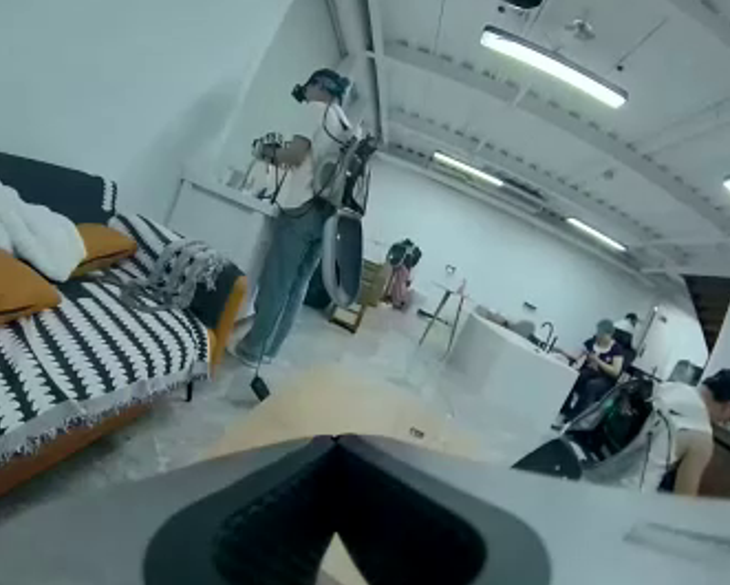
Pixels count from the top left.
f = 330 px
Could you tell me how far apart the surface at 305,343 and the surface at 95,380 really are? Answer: approx. 1.80 metres
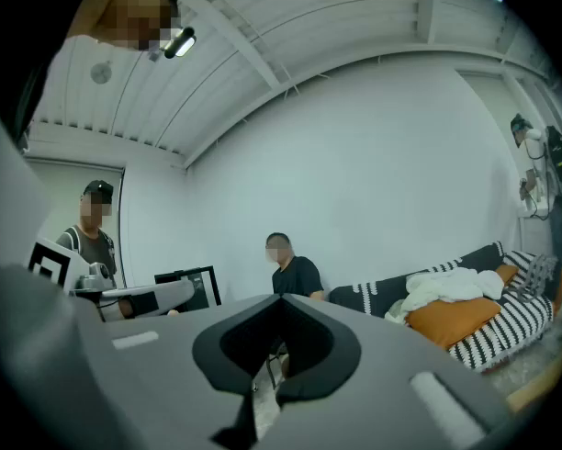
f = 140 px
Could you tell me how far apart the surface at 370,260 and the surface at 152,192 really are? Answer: approx. 2.68 metres
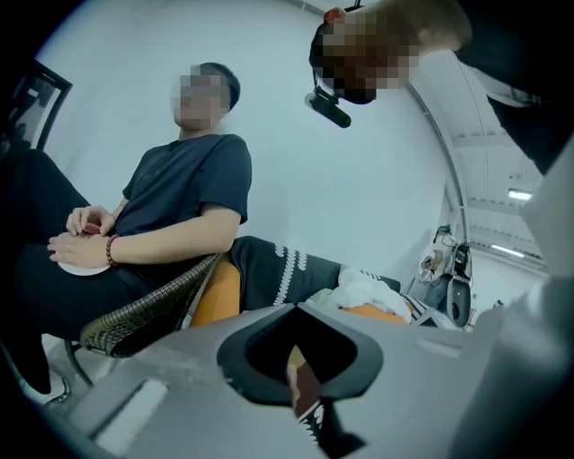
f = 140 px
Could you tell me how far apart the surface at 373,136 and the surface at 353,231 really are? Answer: approx. 0.68 metres
